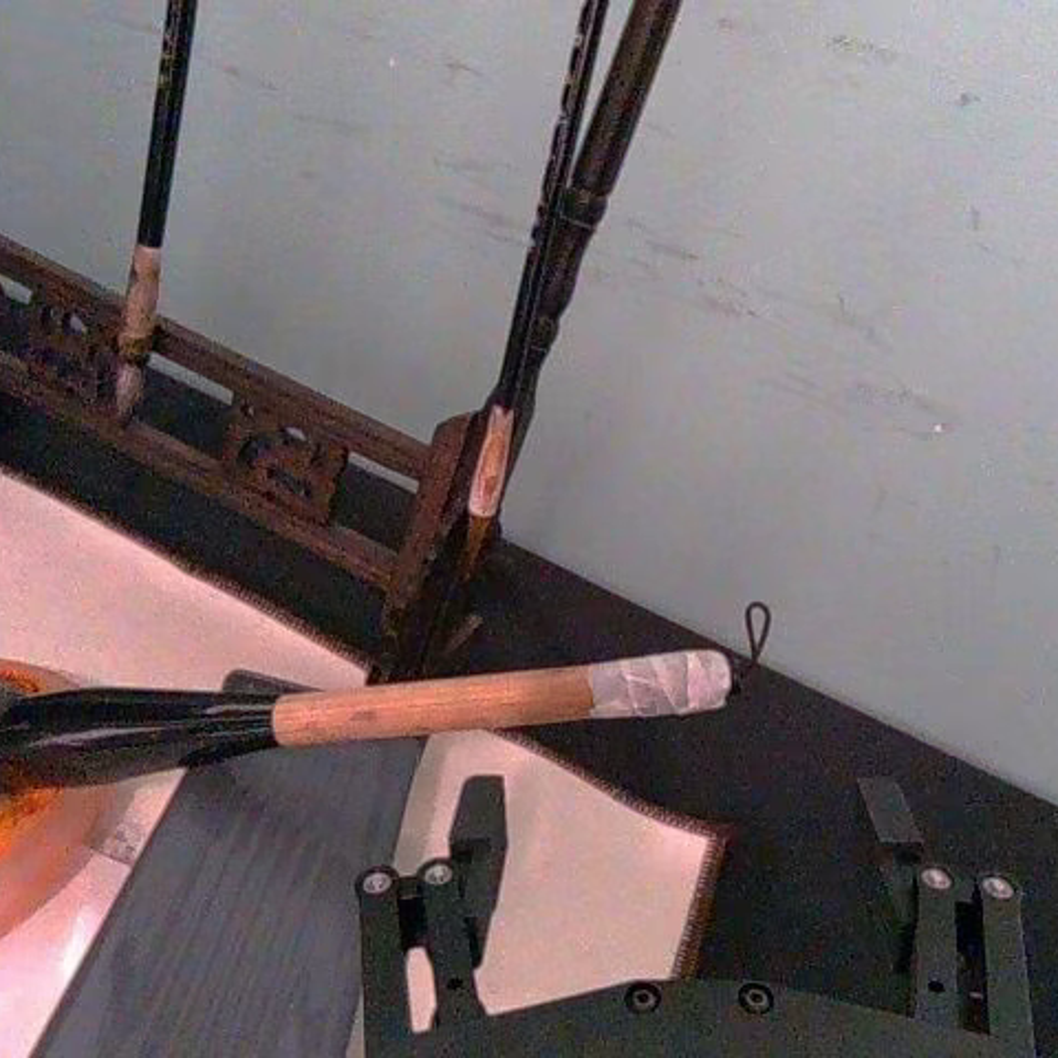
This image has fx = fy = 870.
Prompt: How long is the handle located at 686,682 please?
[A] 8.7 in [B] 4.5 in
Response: [B] 4.5 in

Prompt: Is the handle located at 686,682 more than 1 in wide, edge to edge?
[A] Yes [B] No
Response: [B] No

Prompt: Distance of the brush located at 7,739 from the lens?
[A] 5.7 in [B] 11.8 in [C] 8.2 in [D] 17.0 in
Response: [C] 8.2 in

